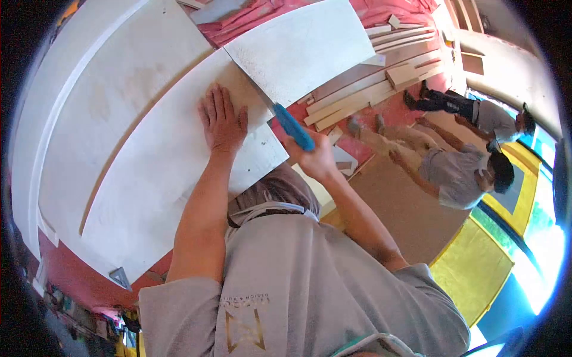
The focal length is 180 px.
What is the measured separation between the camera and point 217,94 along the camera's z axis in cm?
40.2

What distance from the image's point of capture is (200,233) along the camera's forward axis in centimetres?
27.0

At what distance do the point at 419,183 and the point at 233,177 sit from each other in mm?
1146

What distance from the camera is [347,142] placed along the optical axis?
1.617 meters

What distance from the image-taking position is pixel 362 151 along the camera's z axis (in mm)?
1698

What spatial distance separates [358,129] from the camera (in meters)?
1.568

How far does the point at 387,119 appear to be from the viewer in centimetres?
158.4

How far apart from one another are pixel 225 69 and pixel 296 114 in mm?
956

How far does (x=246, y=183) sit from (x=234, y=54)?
0.400 m

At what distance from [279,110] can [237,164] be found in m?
0.260

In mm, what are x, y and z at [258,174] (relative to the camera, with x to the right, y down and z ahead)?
(-92, -35, 597)

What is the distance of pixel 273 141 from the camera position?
552 mm

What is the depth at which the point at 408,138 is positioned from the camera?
141.8 centimetres

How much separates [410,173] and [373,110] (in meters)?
0.771

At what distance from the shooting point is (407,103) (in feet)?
5.159

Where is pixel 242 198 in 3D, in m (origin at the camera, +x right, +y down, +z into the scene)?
(-0.152, 0.046, 0.609)

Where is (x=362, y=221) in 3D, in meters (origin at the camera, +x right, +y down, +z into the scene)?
(0.165, 0.080, 0.371)
